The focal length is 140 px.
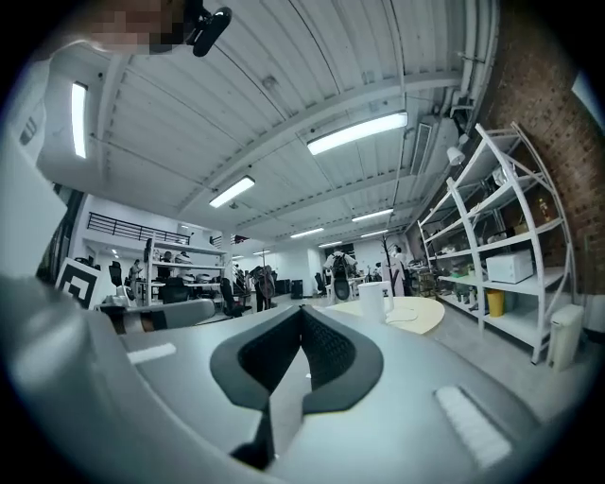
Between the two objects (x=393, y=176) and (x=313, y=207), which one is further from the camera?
(x=313, y=207)

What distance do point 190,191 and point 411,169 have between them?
448.8cm

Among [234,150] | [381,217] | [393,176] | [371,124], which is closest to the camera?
[371,124]

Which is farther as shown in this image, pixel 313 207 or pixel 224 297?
pixel 313 207

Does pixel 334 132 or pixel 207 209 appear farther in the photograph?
pixel 207 209

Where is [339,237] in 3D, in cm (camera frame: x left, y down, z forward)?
(-139.4, -4.6, 532.3)

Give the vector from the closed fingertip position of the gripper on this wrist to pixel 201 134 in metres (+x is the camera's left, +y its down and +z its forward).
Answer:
(1.365, -1.469, 1.339)

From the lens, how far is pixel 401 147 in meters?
1.715

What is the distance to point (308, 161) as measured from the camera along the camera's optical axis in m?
2.279

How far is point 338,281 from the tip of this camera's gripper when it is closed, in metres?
2.803

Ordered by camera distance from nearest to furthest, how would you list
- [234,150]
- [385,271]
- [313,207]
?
[234,150], [385,271], [313,207]

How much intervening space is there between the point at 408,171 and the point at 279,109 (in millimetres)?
2713

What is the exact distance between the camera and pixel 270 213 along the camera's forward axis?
3984 mm

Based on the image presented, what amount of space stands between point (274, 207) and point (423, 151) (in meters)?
3.448

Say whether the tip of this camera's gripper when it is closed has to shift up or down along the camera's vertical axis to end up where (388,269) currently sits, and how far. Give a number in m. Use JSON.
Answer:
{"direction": "down", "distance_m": 0.634}

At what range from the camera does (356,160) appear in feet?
7.546

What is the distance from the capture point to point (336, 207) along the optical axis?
407.5cm

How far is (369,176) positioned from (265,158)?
2.126 m

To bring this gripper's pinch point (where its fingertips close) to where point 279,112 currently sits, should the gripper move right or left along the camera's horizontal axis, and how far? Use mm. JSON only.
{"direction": "left", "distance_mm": 278}

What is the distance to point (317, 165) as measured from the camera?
2.403 meters

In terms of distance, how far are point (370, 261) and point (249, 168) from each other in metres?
5.052

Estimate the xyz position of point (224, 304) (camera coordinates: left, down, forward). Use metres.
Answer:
(1.787, 1.503, 2.863)

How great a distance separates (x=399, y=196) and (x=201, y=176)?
4910 millimetres

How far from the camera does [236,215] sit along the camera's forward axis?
3896mm

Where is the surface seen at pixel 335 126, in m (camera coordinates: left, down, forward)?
(-0.435, -1.529, 1.625)

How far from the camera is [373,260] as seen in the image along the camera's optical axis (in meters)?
5.166

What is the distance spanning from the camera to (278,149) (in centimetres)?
197.8
